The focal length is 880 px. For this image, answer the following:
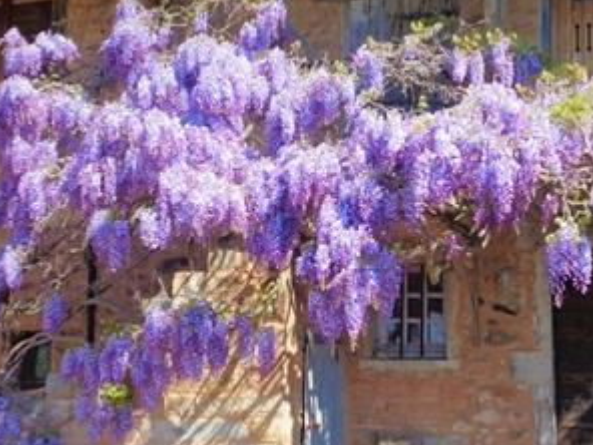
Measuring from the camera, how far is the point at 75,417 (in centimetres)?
511

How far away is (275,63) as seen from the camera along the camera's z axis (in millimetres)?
5174

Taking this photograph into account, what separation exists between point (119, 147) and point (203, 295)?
3.09 ft

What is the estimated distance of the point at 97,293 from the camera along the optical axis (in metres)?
5.89

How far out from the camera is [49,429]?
17.0ft

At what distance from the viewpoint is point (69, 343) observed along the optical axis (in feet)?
19.0

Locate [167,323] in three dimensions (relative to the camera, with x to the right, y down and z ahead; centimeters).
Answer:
(-68, 54, 477)

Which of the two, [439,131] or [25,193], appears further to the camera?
[25,193]

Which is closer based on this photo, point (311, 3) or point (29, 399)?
point (29, 399)

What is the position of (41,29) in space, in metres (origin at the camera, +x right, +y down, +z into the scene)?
(-1.98, -1.50, 7.09)

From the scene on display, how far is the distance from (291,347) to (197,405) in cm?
60

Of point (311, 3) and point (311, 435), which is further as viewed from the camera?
point (311, 3)

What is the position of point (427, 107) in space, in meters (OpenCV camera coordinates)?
(0.82, -0.72, 5.49)

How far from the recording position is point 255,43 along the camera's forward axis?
5.47 meters

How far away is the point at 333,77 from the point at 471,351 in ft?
6.39

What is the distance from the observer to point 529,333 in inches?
214

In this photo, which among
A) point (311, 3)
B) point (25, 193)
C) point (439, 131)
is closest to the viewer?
point (439, 131)

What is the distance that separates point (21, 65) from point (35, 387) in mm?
2291

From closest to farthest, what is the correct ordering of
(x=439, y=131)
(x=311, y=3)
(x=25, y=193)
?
(x=439, y=131) → (x=25, y=193) → (x=311, y=3)

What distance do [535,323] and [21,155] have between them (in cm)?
330

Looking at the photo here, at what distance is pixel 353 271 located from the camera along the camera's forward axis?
170 inches

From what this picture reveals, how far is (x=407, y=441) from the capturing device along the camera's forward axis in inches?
217

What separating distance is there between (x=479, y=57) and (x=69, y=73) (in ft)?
9.29
